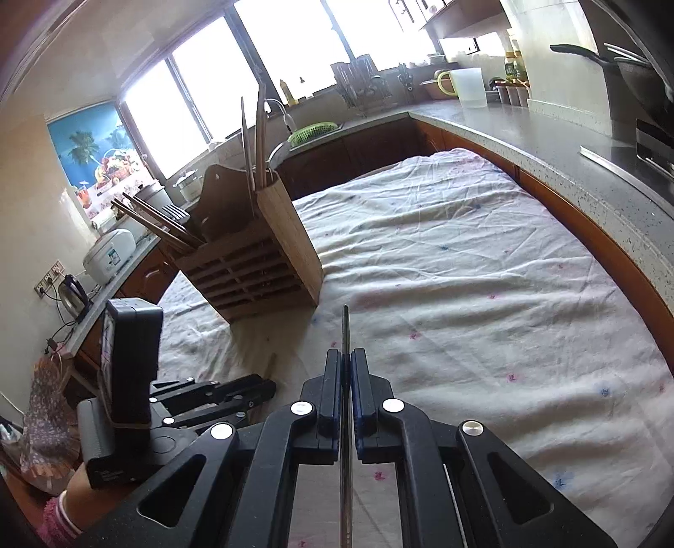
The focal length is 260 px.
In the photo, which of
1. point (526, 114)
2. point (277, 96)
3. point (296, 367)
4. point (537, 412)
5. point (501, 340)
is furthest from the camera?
point (277, 96)

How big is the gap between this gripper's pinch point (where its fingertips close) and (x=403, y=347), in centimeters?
9.0

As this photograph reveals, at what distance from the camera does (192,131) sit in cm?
159.6

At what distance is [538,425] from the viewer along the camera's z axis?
4.40 inches

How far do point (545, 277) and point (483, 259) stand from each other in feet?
0.226

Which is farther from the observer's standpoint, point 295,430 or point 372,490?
point 372,490

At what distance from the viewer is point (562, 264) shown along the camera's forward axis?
0.186m

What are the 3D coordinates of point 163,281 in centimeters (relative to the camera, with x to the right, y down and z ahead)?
(-93.0, -3.8, 112.2)

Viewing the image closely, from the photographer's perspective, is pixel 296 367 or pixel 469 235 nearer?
pixel 296 367

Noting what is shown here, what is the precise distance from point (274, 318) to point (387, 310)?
0.436 feet

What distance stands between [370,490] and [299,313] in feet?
0.644

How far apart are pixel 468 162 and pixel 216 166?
0.436 meters

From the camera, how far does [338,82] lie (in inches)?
45.84

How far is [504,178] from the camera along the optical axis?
0.334 meters

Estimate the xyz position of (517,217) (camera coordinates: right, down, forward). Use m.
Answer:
(0.216, -0.089, 0.259)

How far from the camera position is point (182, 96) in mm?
1364

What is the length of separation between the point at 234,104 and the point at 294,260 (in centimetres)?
202.2

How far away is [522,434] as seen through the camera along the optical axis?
11.4cm

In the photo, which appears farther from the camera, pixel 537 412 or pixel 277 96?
pixel 277 96

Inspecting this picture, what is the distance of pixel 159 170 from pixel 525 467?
271.9cm

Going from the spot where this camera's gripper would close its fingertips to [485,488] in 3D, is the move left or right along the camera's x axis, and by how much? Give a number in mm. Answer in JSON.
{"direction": "right", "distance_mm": 31}

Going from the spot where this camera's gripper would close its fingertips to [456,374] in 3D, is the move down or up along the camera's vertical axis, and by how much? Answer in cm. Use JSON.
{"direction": "down", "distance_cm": 2.5}

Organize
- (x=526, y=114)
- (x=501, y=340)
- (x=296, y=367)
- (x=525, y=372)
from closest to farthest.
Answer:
(x=525, y=372)
(x=501, y=340)
(x=296, y=367)
(x=526, y=114)

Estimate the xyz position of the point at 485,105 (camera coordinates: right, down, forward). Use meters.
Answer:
(0.506, -0.652, 0.642)

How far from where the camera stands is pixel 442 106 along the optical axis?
825 millimetres

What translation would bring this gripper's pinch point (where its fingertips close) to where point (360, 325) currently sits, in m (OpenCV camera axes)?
(0.016, -0.003, 0.109)

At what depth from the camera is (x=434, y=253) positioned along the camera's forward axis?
0.893ft
